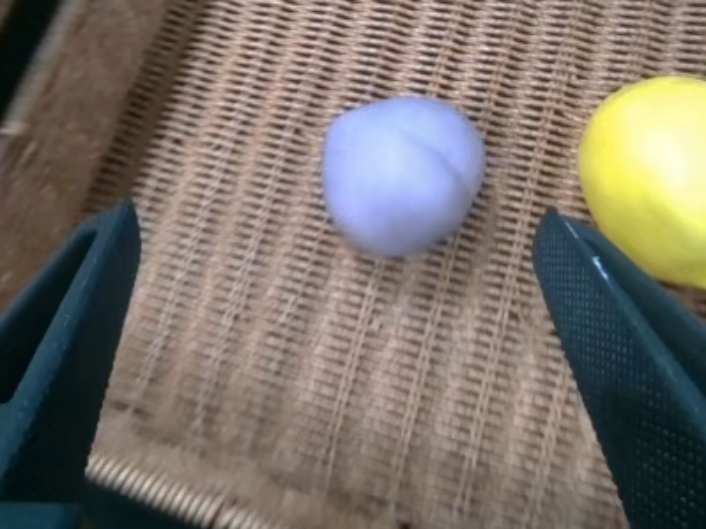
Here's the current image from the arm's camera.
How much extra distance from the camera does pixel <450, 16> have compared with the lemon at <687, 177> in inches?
about 3.3 inches
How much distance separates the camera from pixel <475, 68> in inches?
about 11.2 inches
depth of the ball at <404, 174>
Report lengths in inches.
about 8.8 inches
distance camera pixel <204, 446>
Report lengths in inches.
about 9.4 inches
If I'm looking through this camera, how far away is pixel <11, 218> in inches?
about 8.7 inches
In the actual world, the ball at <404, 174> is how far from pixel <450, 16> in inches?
about 4.6 inches
